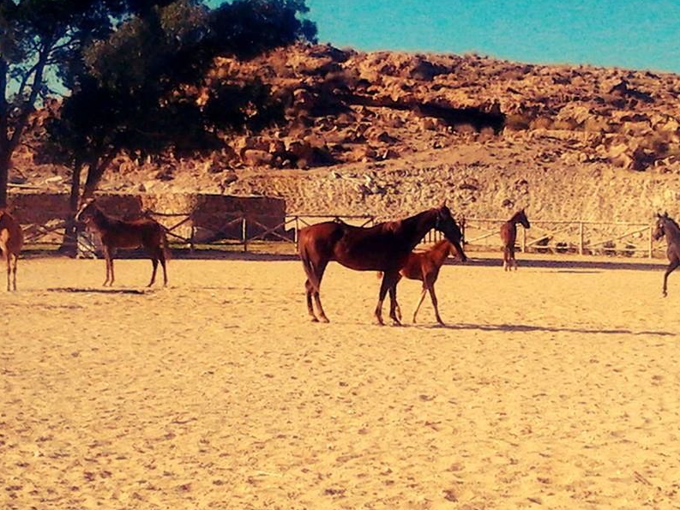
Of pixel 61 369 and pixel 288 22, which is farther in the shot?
pixel 288 22

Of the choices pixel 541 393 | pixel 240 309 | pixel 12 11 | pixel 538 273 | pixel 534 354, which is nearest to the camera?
pixel 541 393

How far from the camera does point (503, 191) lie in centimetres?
5381

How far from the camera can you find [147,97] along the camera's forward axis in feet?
113

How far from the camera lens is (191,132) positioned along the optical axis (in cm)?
3452

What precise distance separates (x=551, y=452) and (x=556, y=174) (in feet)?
163

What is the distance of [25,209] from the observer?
37.1m

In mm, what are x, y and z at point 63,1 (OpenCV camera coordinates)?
(-9341, -8560, 33137)

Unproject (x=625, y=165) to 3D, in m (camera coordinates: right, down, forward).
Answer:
(16.38, -5.16, 56.82)

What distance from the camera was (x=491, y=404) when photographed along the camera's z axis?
9514mm

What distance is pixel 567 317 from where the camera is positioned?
16.8 meters

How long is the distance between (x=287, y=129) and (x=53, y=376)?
5852 centimetres

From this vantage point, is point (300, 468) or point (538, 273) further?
point (538, 273)

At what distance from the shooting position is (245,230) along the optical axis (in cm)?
3627

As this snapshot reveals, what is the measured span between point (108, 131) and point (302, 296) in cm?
1699

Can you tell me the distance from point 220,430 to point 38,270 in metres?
18.7

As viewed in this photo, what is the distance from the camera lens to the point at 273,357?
40.0 feet

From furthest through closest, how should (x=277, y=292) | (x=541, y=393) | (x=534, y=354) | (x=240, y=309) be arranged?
(x=277, y=292)
(x=240, y=309)
(x=534, y=354)
(x=541, y=393)

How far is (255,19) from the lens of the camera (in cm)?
3557

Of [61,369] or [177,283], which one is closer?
[61,369]

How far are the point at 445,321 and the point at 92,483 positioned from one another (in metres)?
9.96

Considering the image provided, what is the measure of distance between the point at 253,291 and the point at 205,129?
16.2 m

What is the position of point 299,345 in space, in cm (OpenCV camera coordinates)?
(-54, 121, 1322)
